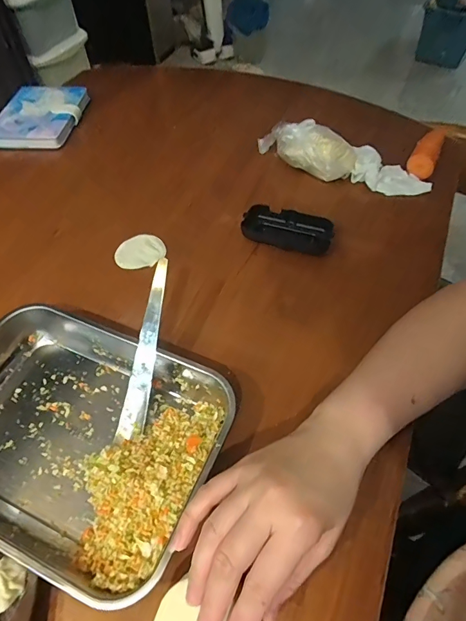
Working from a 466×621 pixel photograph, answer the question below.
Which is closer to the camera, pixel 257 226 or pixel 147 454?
pixel 147 454

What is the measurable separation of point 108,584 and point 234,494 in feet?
0.360

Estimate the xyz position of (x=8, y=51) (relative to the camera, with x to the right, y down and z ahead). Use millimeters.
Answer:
(-789, -909, 1363)

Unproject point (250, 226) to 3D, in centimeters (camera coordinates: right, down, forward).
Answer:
(2.2, -10.8, 49.9)

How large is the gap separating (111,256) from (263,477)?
1.116 feet

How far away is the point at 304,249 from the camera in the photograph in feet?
1.631

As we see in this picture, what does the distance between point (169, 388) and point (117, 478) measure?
0.316ft

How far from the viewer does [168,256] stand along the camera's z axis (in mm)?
494

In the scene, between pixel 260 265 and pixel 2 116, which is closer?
pixel 260 265

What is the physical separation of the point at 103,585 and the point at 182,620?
0.060 meters

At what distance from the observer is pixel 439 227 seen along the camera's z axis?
55.5cm

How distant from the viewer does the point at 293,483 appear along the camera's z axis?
0.828 feet

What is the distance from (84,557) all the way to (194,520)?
95mm

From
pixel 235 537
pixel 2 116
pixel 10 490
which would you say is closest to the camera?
pixel 235 537

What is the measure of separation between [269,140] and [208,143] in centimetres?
10.0

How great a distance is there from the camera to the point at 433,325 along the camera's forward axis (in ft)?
1.224

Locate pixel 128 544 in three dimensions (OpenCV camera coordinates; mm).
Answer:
(-77, 173, 287)

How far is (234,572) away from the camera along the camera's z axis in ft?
0.759

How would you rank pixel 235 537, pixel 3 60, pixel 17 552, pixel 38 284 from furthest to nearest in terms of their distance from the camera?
pixel 3 60
pixel 38 284
pixel 17 552
pixel 235 537

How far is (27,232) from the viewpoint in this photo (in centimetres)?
53.0

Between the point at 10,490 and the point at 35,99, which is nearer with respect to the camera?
the point at 10,490

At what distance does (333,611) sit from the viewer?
0.285m

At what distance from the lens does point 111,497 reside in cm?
30.4
